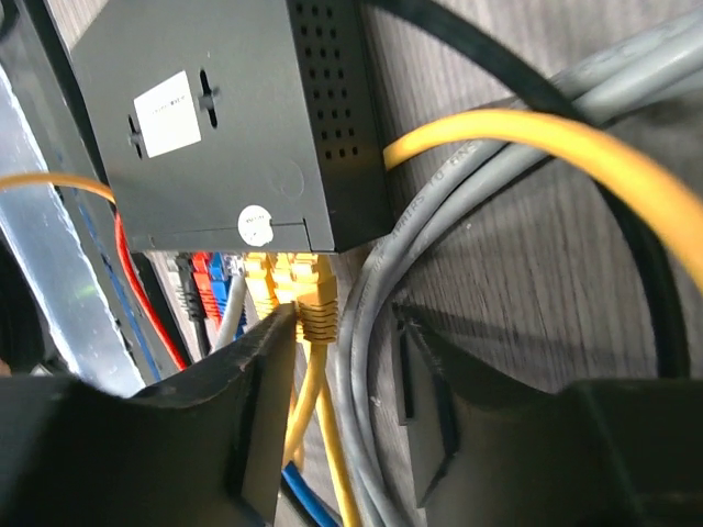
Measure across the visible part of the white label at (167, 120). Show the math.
Real span ~ 2.3 cm
Endpoints: (158, 84), (175, 149)
Span in pixels = sqrt((175 - 158)**2 + (149 - 84)**2) = 67 px
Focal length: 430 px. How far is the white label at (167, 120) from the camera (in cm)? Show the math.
Distance from the camera = focal length * real span / span in pixels = 430 * 2.3 / 67 = 14.8 cm
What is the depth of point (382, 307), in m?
0.161
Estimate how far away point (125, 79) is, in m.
0.167
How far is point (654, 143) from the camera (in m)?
0.087
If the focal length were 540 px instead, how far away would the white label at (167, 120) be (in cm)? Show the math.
Distance from the camera = focal length * real span / span in pixels = 540 * 2.3 / 67 = 18.5 cm
